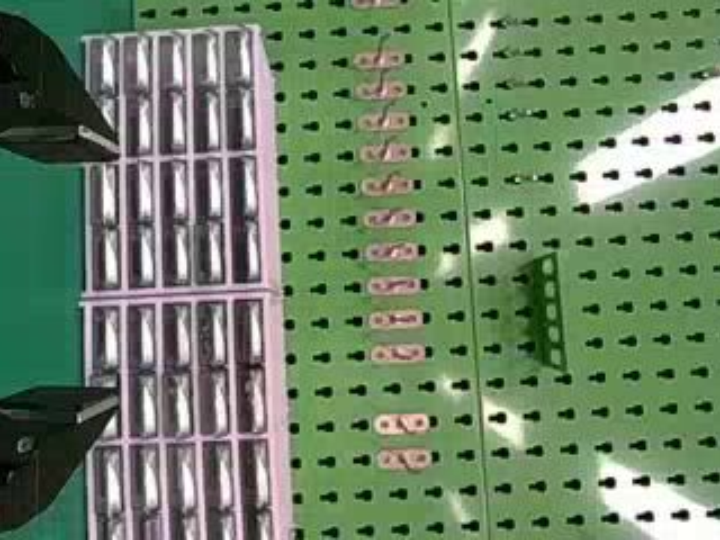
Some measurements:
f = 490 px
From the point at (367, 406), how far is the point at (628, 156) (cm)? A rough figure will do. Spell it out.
Fifty-four centimetres.

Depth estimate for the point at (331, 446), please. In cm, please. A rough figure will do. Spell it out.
Seventy centimetres.

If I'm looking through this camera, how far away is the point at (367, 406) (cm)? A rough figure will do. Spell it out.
Seventy centimetres.

